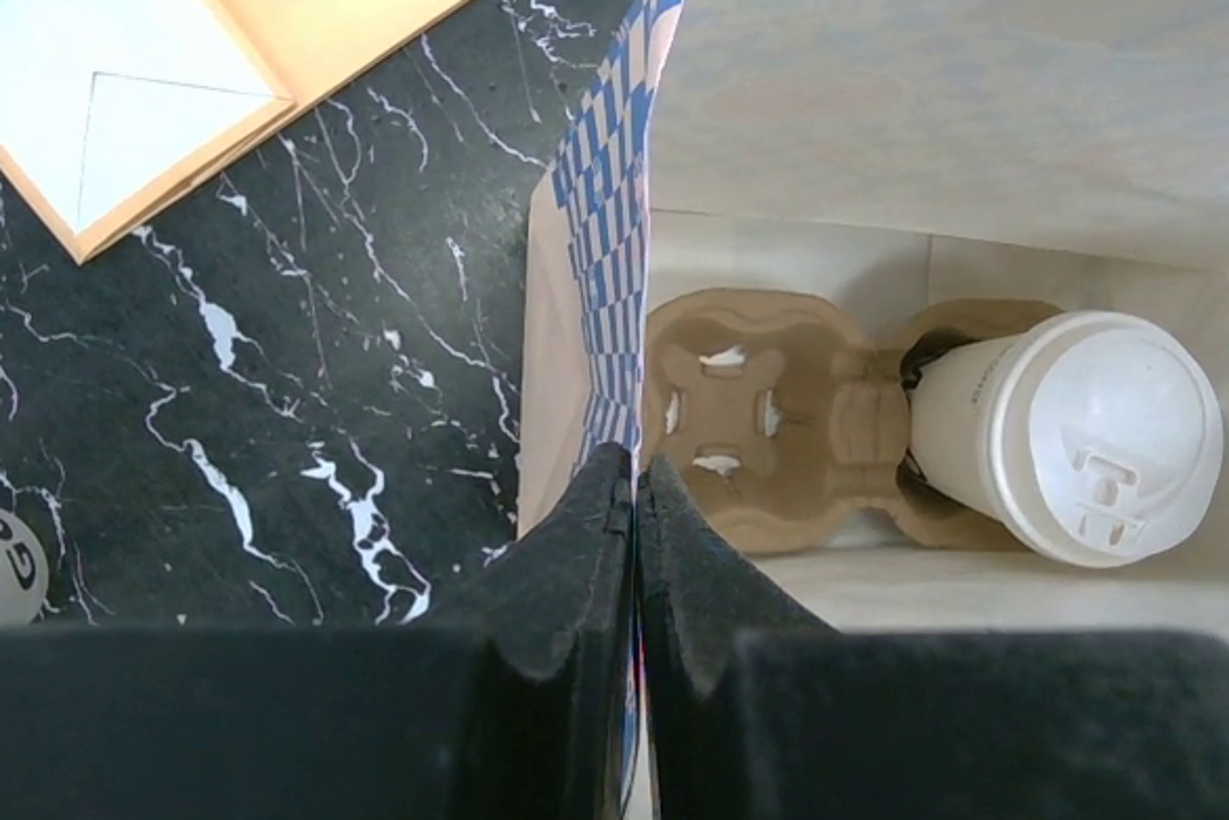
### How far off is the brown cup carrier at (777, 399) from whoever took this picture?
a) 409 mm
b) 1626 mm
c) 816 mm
a

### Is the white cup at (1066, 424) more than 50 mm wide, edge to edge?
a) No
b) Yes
b

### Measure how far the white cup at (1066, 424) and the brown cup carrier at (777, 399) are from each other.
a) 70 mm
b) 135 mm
b

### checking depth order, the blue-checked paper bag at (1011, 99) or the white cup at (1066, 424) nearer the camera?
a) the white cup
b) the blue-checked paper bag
b

